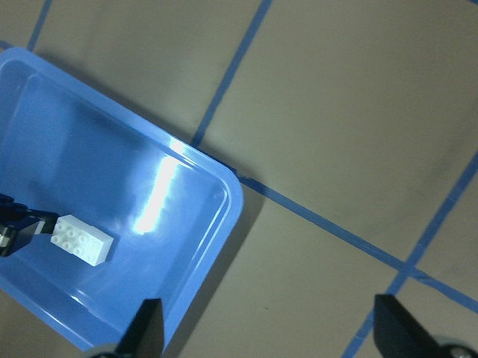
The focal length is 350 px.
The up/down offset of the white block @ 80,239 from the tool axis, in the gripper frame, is 1.4 in down.
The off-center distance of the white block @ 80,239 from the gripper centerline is 7.5 in to the left.
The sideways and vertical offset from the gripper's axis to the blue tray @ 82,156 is 7.7 in to the left and 2.2 in up.
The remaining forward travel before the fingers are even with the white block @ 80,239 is 8.8 in.
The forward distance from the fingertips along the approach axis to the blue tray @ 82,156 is 9.9 in.
